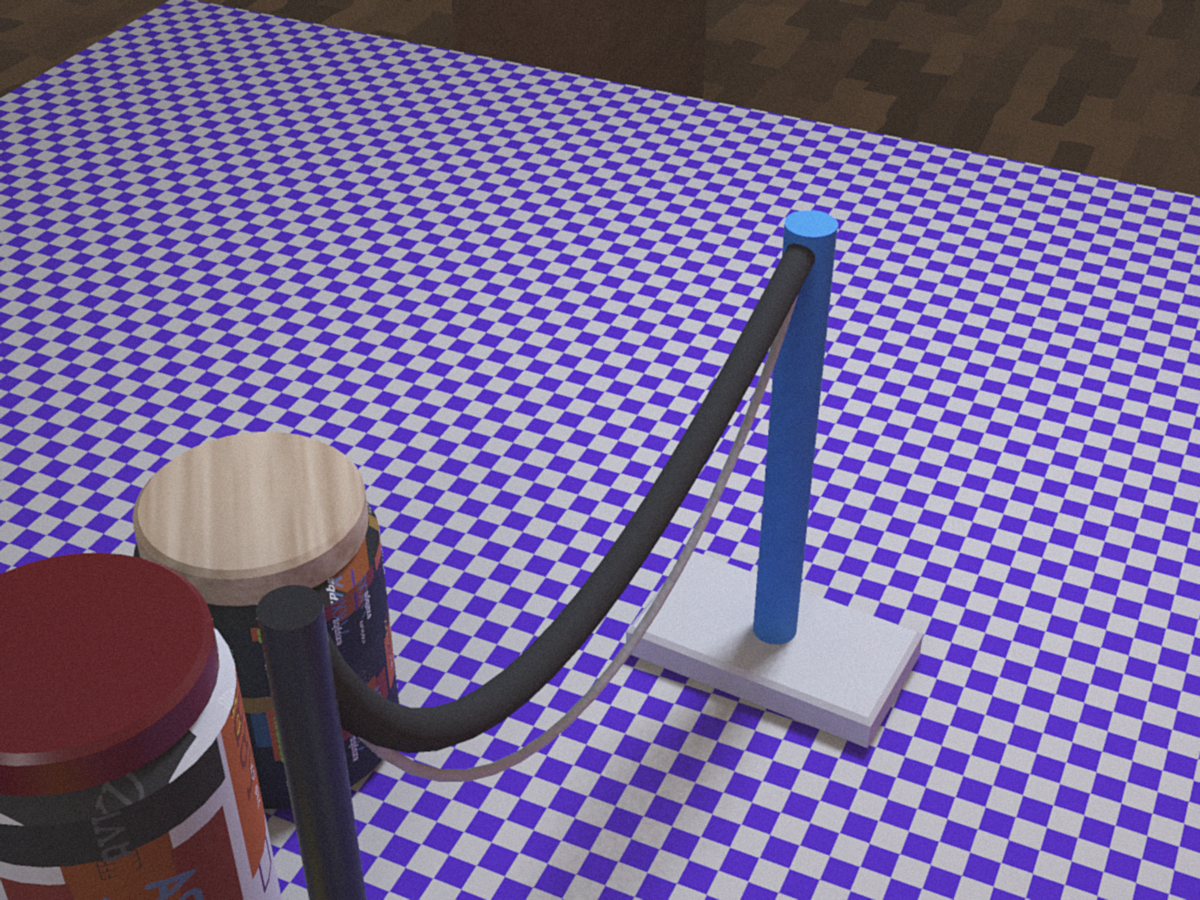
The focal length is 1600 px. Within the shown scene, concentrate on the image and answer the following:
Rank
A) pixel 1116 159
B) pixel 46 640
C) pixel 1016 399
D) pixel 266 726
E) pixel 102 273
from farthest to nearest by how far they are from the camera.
pixel 1116 159 > pixel 102 273 > pixel 1016 399 > pixel 266 726 > pixel 46 640

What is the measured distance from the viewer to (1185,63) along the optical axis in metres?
2.722

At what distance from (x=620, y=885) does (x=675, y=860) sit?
2.1cm

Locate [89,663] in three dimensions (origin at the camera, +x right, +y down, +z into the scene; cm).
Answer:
(-12.9, 5.4, 40.4)

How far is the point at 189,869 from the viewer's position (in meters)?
0.419

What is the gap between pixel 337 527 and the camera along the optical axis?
50.3 centimetres

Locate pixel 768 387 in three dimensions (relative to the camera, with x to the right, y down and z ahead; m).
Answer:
(0.080, -0.030, 0.755)

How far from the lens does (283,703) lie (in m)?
0.304

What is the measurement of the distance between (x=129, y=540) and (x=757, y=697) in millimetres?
272

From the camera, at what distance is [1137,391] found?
75.1cm

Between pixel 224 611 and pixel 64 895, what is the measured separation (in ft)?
0.369

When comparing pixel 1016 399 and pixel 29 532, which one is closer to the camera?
pixel 29 532

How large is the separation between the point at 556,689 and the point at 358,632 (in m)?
0.104

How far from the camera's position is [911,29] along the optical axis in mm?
2838

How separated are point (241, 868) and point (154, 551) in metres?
0.108

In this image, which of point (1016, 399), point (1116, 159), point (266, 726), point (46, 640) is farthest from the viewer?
point (1116, 159)

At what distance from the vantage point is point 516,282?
82.9 centimetres

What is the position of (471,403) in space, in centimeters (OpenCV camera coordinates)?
(-6.0, -2.2, 74.5)

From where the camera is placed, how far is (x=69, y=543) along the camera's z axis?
0.667m

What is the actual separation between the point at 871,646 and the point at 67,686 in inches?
12.11

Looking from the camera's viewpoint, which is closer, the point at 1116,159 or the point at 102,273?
the point at 102,273

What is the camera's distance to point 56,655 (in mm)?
406

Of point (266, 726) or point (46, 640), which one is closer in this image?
point (46, 640)
